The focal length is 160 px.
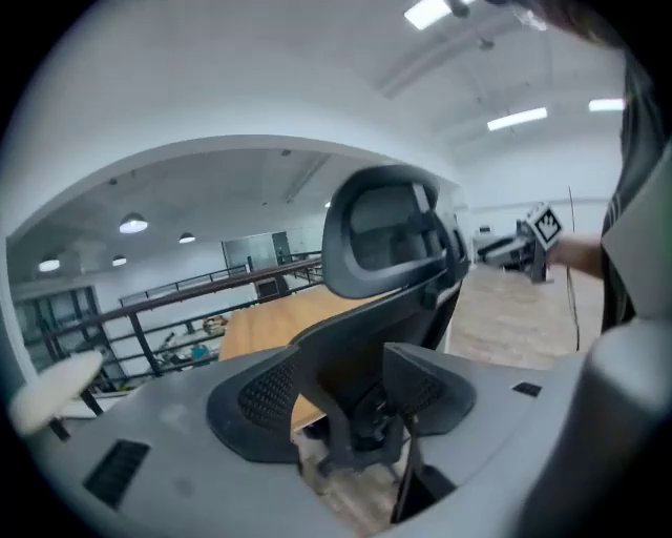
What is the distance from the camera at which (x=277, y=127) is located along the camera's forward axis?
3.594ft

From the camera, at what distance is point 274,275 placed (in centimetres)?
126.5

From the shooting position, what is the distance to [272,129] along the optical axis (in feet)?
3.521

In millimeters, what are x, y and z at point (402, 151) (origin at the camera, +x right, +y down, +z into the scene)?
(997, -1791, 2017)

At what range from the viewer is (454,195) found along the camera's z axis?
3596mm

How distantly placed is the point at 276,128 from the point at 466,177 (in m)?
4.667

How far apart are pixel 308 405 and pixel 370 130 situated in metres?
2.611

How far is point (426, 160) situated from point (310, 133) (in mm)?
2354

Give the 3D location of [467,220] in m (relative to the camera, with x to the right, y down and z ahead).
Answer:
(3.574, -1.323, 3.546)

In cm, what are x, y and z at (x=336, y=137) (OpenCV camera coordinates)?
(-1.3, -140.5, 141.4)

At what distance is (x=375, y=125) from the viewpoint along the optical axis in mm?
1742

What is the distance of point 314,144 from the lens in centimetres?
136.5

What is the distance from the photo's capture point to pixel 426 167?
2.354m

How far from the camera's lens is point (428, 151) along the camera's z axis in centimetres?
249.4

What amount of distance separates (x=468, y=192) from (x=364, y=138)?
361.7 centimetres

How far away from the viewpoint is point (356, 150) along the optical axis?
5.316ft
